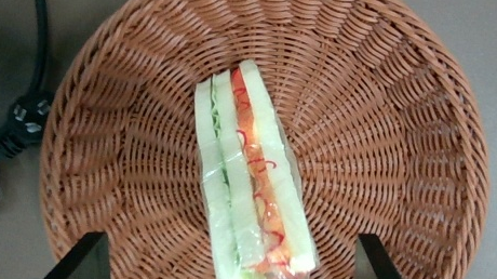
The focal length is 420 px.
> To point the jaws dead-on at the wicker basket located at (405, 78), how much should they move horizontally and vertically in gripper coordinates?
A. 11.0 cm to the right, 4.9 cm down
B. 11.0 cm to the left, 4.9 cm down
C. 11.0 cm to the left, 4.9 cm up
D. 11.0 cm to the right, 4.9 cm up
D.
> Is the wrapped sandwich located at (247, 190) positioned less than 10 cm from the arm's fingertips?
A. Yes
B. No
A.
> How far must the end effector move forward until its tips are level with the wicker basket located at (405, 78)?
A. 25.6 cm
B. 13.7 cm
B.
